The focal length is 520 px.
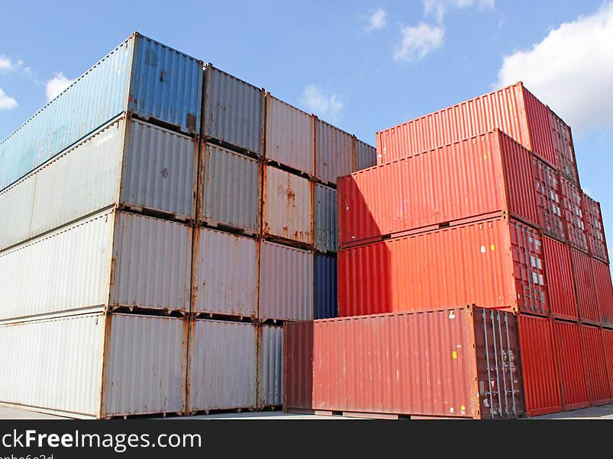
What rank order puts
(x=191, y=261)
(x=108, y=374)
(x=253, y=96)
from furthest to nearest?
(x=253, y=96) > (x=191, y=261) > (x=108, y=374)

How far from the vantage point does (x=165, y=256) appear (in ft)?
47.6

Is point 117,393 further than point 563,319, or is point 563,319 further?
point 563,319

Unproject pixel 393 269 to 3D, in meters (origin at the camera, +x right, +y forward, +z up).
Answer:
(2.76, 16.77, -1.27)

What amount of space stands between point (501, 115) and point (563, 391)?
900cm

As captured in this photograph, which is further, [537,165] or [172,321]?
[537,165]

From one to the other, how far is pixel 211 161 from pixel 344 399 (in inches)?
319

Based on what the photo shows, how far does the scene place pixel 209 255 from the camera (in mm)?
15606

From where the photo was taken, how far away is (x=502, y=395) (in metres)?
12.5

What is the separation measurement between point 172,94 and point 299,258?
685cm

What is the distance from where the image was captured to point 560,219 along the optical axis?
58.8 feet

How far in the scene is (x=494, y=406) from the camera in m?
12.1

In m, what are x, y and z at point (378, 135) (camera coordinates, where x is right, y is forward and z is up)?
(2.84, 20.80, 3.74)

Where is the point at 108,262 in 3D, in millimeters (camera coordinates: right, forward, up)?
(-5075, 13307, -849)

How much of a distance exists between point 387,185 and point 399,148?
9.64ft

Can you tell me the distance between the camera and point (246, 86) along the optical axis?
17.9 m

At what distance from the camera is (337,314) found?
19.0 m

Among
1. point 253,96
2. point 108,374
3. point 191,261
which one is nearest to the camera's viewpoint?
point 108,374

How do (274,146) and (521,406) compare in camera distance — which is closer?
(521,406)

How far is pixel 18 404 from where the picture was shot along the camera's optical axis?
15686 millimetres

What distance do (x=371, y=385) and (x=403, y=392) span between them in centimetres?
100

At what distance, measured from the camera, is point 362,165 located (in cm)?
2209

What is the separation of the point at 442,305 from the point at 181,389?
7.68 metres
